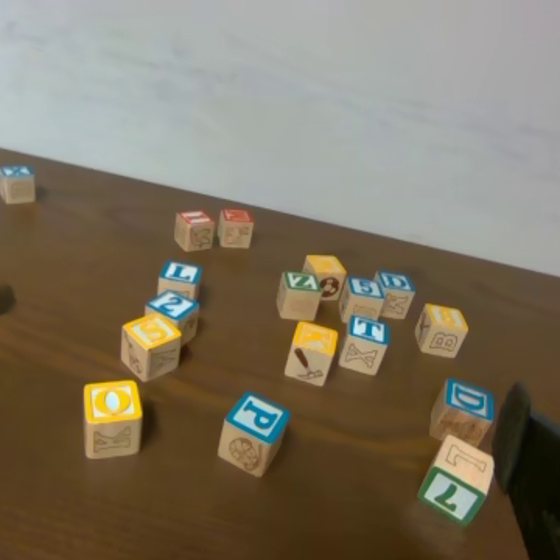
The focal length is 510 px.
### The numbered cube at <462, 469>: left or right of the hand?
right

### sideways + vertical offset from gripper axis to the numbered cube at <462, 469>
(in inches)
right by 4.9 in, down by 5.6 in

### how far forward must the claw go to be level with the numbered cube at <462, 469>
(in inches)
5.6 in

